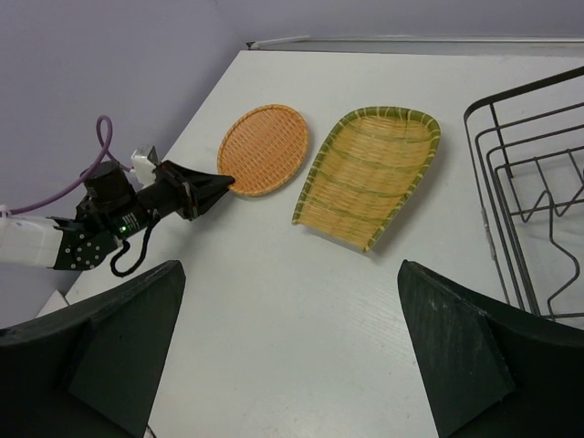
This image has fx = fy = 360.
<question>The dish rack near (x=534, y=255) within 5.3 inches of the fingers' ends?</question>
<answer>nope</answer>
